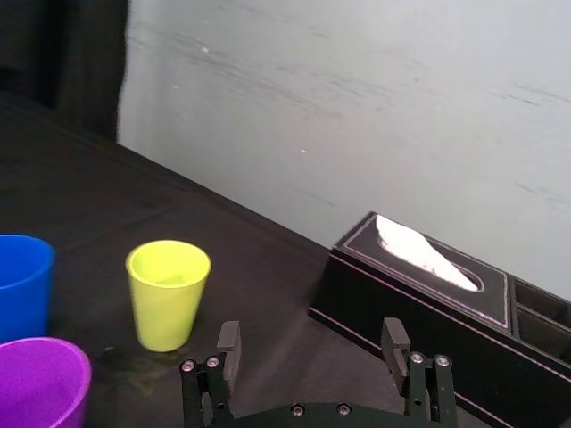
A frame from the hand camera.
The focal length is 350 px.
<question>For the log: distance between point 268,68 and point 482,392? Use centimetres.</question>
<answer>69.9 centimeters</answer>
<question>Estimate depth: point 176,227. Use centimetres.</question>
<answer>47.9 centimeters</answer>
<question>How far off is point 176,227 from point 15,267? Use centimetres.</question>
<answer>21.3 centimeters</answer>
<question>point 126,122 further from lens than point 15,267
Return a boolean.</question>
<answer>true</answer>
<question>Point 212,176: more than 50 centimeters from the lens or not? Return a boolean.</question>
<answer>true</answer>
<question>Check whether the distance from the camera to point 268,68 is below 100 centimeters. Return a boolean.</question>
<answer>true</answer>
